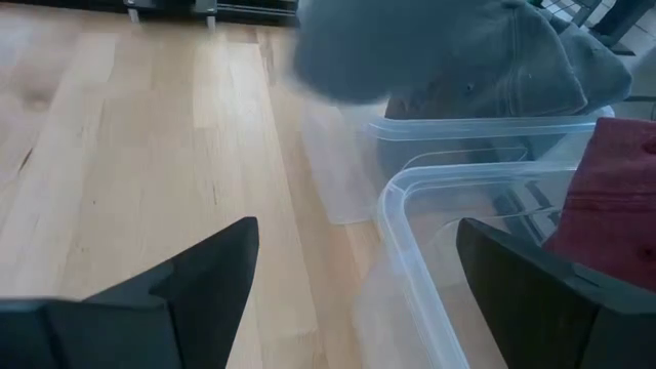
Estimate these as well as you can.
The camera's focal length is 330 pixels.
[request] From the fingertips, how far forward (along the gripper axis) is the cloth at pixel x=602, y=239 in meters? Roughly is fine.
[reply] 0.08 meters
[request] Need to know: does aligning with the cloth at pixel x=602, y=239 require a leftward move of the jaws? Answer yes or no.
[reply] no
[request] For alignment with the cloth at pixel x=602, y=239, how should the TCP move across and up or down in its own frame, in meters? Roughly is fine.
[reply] 0.15 meters right / 0.04 meters down
